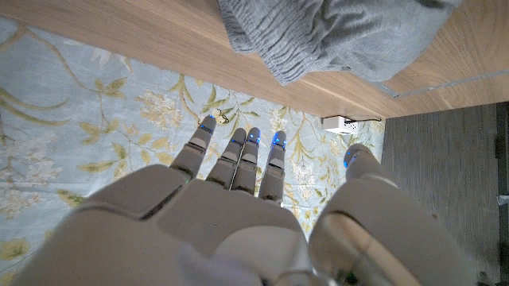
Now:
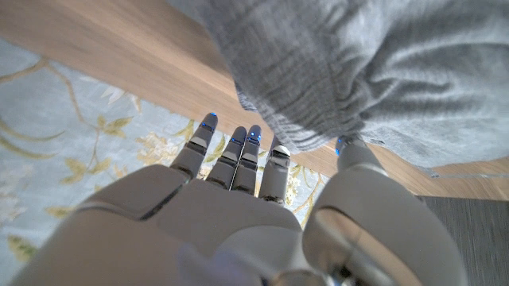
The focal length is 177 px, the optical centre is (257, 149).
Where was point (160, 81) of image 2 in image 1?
[149, 36]
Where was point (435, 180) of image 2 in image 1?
[397, 100]
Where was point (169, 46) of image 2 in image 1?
out of view
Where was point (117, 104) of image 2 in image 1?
[108, 66]
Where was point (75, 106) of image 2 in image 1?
[70, 72]
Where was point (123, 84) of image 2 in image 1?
[109, 44]
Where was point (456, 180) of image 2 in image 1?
[413, 97]
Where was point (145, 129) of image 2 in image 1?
[140, 87]
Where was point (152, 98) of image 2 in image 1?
[140, 56]
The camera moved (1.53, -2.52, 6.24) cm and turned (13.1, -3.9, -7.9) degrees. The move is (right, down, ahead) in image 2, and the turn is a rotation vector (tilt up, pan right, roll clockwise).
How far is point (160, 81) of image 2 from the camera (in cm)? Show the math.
In image 1: (149, 36)
Lens distortion: small, but non-square pixels can throw off triangulation
Depth by eye ≈ 28.4 cm
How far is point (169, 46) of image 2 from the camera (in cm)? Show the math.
In image 1: out of view, so can't triangulate
Depth by eye ≈ 20.7 cm
